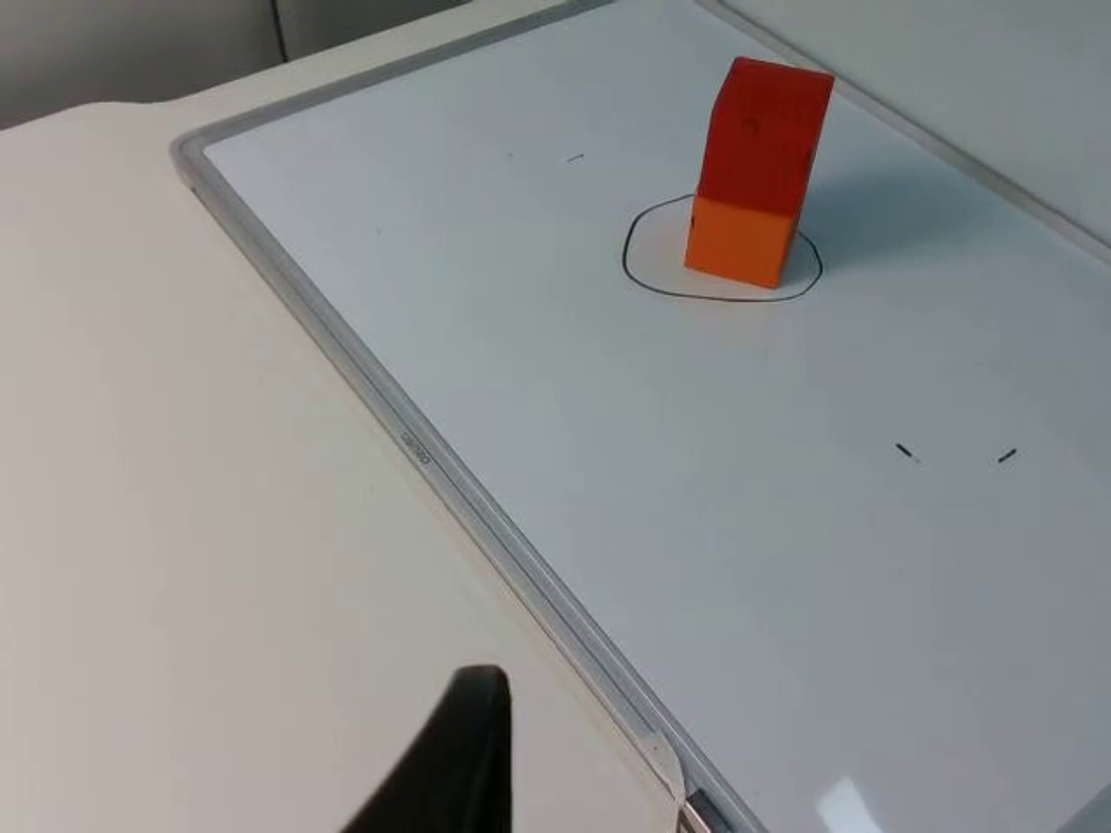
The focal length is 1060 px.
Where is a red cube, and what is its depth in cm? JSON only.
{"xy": [764, 136], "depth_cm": 50.0}
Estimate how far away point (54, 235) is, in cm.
60.2
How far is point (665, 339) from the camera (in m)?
0.542
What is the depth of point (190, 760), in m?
0.400
